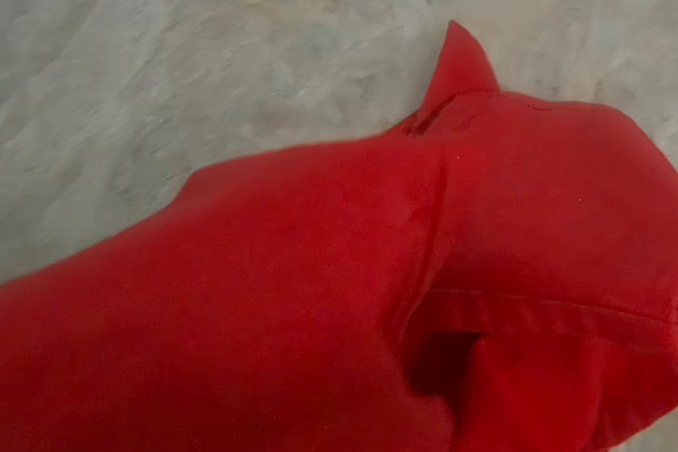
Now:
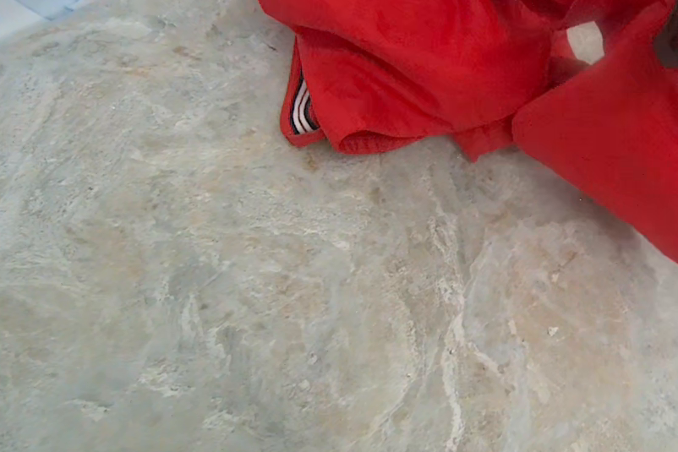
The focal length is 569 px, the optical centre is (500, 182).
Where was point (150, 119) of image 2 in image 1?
[269, 80]
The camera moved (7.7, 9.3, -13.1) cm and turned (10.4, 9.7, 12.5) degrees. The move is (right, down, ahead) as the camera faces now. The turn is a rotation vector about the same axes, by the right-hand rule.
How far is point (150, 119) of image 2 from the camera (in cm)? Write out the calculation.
In image 1: (269, 80)
Lens distortion: small
With the camera's turn undone = (269, 80) rotated by (-10.4, -9.7, -12.5) degrees = (143, 247)
Shift in y = 247 - 119 = 128 px
Pixels from centre = 247 - 182 = 65 px
Depth = (focal length * move down - pixels from centre * move ahead) / shift = (569 * 9.3 - 65 * (-13.1)) / 128 = (5291.7 - (-851.5)) / 128 = 6143.2 / 128 = 48.0 cm
